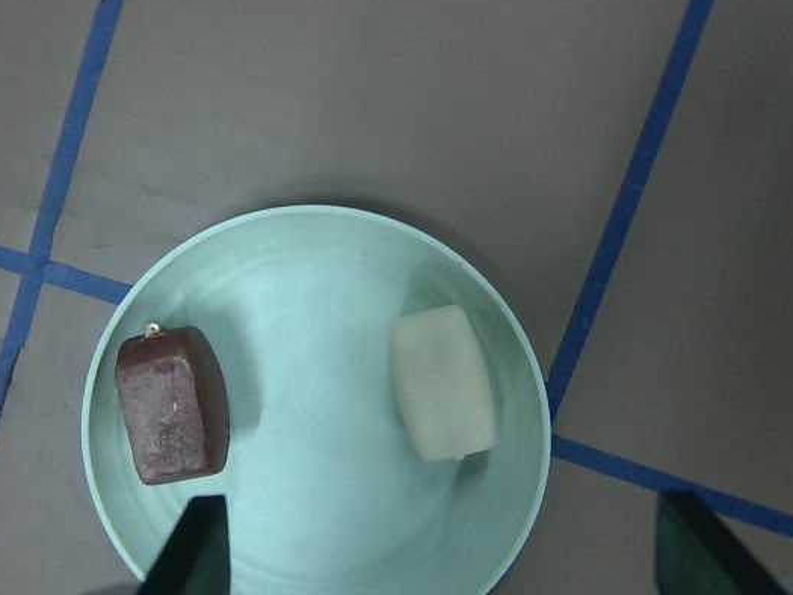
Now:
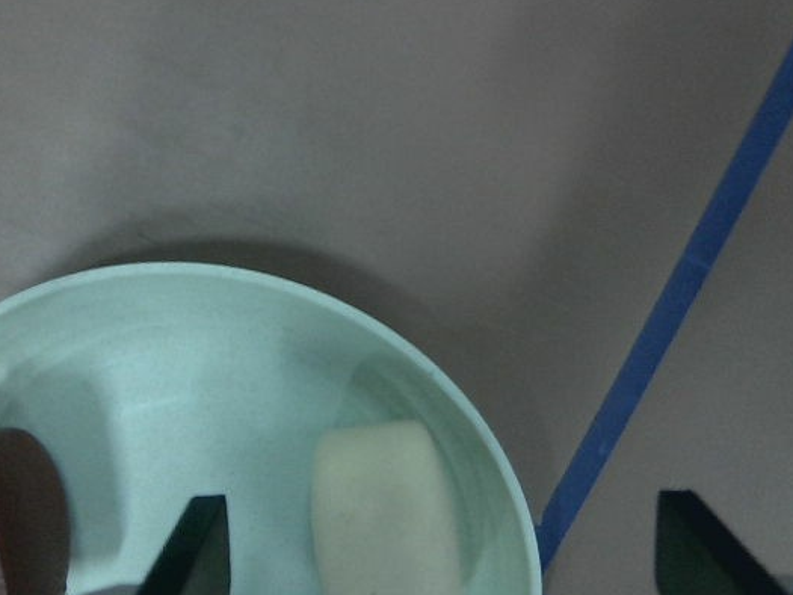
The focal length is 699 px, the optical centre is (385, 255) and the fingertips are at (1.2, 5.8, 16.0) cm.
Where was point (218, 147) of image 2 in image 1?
[310, 138]
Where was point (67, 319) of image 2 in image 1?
[221, 256]
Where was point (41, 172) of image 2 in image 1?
[197, 165]
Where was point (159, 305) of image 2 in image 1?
[280, 243]
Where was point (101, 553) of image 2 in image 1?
[248, 422]
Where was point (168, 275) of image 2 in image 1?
[289, 215]
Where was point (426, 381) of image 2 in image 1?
[459, 273]
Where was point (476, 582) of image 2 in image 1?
[506, 421]
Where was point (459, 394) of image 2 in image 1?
[483, 279]
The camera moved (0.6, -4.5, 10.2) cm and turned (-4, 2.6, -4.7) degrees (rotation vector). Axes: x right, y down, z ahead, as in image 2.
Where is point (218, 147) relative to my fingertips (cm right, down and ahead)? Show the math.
Match in image 1: (310, 138)
Lens distortion: small
Corrected for the turn = (310, 138) rotated by (4, -2.6, 4.7) degrees = (289, 79)
Parallax in x = 289 - 218 = 71 px
Pixels from centre = 289 - 385 = -96 px
Depth = (focal length · move right - pixels from centre · move ahead) / parallax = (699 · 0.6 - (-96) · 10.2) / 71 = (419.4 - (-979.2)) / 71 = 1398.6 / 71 = 19.7 cm
Right of the camera = (x - centre x) · depth / focal length = (218 - 385) · 19.7 / 699 = -4.7 cm
Down from the camera = (y - centre y) · depth / focal length = (147 - 255) · 19.7 / 699 = -3.0 cm
Offset = (right, down, depth) - fingertips = (-4.7, -3.0, 19.7) - (1.2, 5.8, 16.0) = (-5.9, -8.8, 3.7) cm
Between the fingers? no
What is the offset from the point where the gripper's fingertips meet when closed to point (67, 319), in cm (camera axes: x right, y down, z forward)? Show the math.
Match in image 1: (221, 256)
Lens distortion: small
Corrected for the turn = (221, 256) rotated by (4, -2.6, 4.7) degrees = (189, 192)
Parallax in y = 192 - 319 = -127 px
Pixels from centre = 192 - 255 = -63 px
Depth = (focal length · move down - pixels from centre · move ahead) / parallax = (699 · (-4.5) - (-63) · 10.2) / (-127) = (-3145.5 - (-642.6)) / (-127) = -2502.9 / (-127) = 19.7 cm
Right of the camera = (x - centre x) · depth / focal length = (67 - 385) · 19.7 / 699 = -9.0 cm
Down from the camera = (y - centre y) · depth / focal length = (319 - 255) · 19.7 / 699 = 1.8 cm
Offset = (right, down, depth) - fingertips = (-9.0, 1.8, 19.7) - (1.2, 5.8, 16.0) = (-10.2, -4.0, 3.7) cm
Between the fingers? no
